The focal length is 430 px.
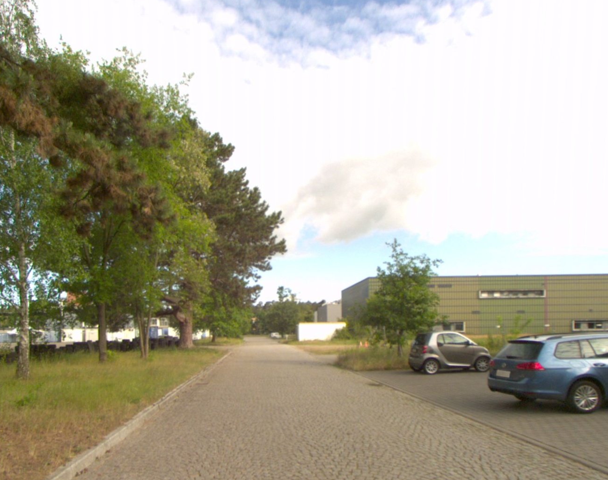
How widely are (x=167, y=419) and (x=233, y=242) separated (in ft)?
59.5

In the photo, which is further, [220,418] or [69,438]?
[220,418]

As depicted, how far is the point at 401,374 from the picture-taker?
1648 cm

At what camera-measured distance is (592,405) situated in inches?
317

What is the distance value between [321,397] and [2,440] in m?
7.38

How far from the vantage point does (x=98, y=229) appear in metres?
6.79

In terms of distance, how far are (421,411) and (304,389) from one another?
375 cm

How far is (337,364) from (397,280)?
4.79 metres

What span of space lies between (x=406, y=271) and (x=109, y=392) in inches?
574

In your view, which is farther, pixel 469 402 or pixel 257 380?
pixel 257 380

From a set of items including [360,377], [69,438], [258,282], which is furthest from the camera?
[258,282]

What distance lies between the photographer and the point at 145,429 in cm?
696

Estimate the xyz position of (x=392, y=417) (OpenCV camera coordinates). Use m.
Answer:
(1.74, 3.49, 8.17)

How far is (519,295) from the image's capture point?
74.4 metres

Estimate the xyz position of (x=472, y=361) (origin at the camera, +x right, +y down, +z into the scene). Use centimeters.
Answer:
(592, 439, 1547)

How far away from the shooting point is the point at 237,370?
18178 mm

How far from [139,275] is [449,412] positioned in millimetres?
12865

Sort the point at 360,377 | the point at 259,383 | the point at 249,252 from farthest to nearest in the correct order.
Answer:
1. the point at 249,252
2. the point at 360,377
3. the point at 259,383

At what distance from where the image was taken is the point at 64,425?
5.68m

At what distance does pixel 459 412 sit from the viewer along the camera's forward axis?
9.13 m

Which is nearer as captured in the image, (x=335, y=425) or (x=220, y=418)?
(x=335, y=425)

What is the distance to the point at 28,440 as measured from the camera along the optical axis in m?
4.85

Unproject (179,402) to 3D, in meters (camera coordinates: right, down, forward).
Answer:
(-3.17, 4.06, 9.96)
